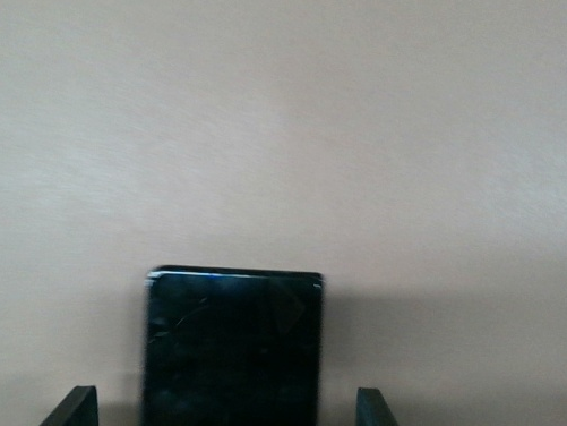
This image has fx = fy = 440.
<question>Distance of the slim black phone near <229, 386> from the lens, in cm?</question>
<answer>Approximately 15.8 cm.</answer>
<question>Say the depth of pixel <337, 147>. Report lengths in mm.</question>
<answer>Pixel <337, 147> sits about 193 mm away.</answer>
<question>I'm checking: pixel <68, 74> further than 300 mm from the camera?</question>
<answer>No.</answer>
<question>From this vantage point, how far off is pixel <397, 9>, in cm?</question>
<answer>Looks like 20.0 cm.</answer>
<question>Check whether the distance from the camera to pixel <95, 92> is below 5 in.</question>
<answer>No.</answer>
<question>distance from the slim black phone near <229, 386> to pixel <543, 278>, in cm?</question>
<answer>Looks like 14.9 cm.</answer>
